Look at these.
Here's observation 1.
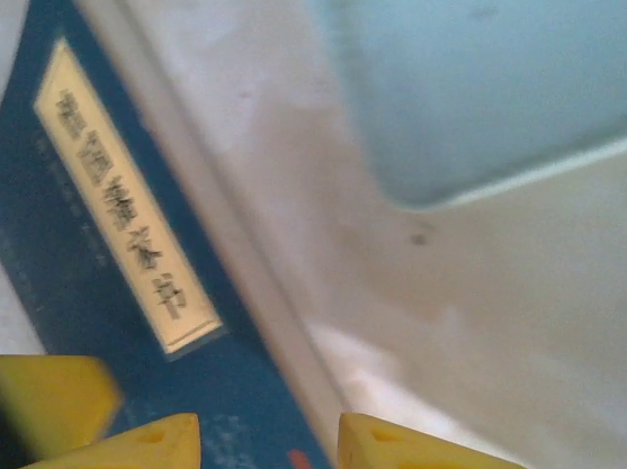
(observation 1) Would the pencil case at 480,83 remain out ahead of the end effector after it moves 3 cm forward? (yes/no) No
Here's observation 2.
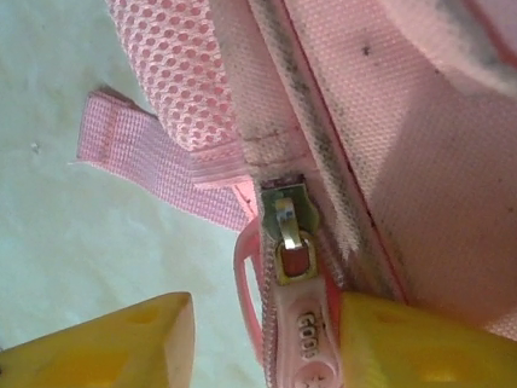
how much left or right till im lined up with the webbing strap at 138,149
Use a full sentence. Taken left-right from the claw, the webbing strap at 138,149 is located 4.5 cm left.
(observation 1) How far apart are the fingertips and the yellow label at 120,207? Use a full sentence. Measured at the fingertips, my distance to the yellow label at 120,207 is 8.3 cm.
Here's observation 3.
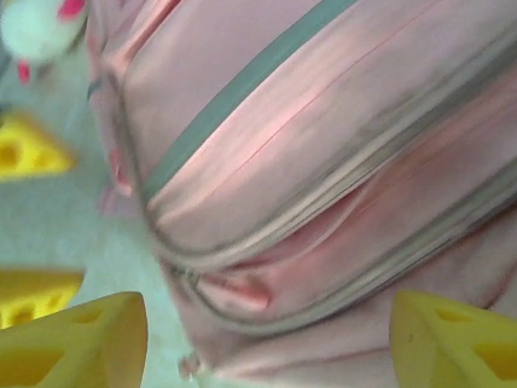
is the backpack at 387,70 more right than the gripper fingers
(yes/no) Yes
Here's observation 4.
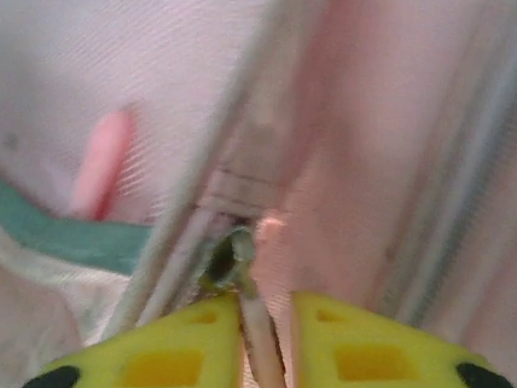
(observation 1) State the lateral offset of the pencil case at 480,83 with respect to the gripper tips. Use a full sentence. Measured sideways from the fingers, the position of the pencil case at 480,83 is 3.7 cm right.
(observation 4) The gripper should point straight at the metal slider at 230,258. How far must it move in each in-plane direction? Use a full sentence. The gripper is lined up with the metal slider at 230,258 once it moves 0.8 cm left and 0.7 cm up.
